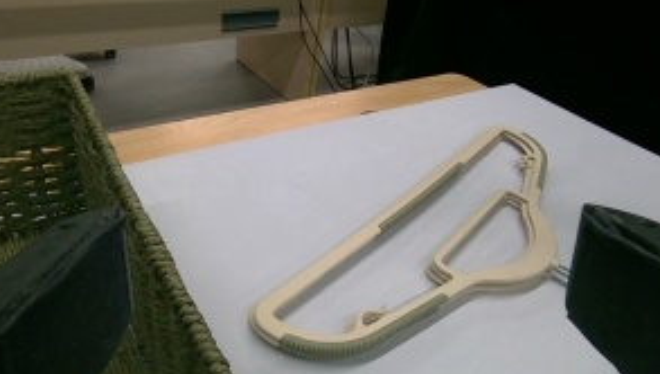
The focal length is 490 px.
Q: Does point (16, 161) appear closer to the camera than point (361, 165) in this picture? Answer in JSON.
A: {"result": true}
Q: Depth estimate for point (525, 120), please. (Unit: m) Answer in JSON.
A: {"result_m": 0.643}
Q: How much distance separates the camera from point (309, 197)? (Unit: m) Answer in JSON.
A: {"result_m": 0.437}
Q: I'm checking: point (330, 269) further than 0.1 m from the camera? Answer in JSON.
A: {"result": true}
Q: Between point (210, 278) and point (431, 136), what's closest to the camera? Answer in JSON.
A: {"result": "point (210, 278)"}
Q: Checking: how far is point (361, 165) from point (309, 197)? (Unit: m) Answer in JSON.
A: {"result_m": 0.083}
